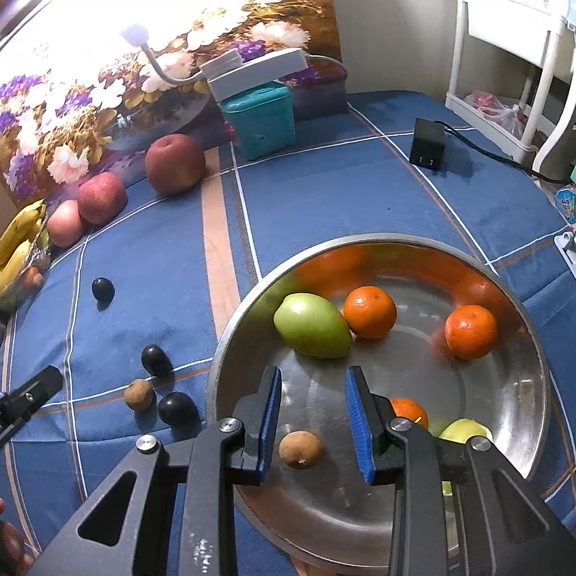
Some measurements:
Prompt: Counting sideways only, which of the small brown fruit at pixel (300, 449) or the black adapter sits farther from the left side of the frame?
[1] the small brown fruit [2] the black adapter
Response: 2

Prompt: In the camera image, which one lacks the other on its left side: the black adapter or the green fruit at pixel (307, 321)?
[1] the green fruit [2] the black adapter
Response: 1

